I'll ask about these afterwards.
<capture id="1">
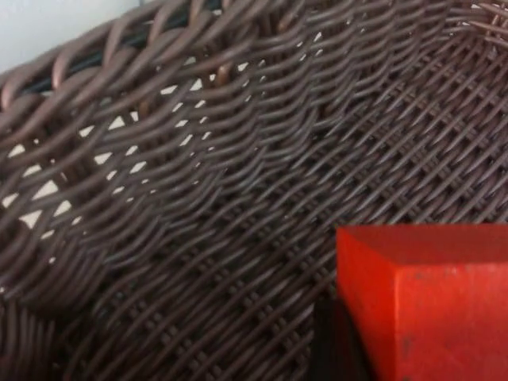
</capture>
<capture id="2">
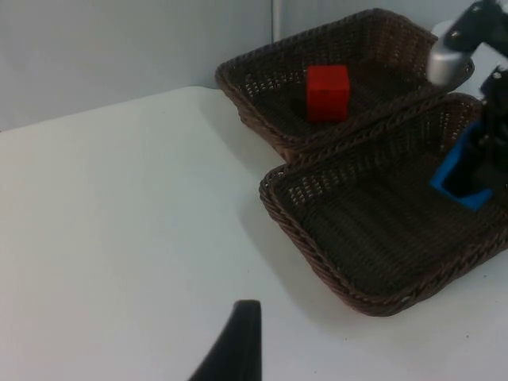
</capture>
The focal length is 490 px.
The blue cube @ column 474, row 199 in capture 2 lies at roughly 447 mm from the camera.
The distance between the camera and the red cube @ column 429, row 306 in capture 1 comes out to 79 mm.
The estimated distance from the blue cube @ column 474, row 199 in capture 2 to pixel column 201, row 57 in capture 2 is 418 mm.
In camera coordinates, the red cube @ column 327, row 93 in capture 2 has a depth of 589 mm.
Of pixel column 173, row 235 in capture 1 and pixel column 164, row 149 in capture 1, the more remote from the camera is pixel column 173, row 235 in capture 1.
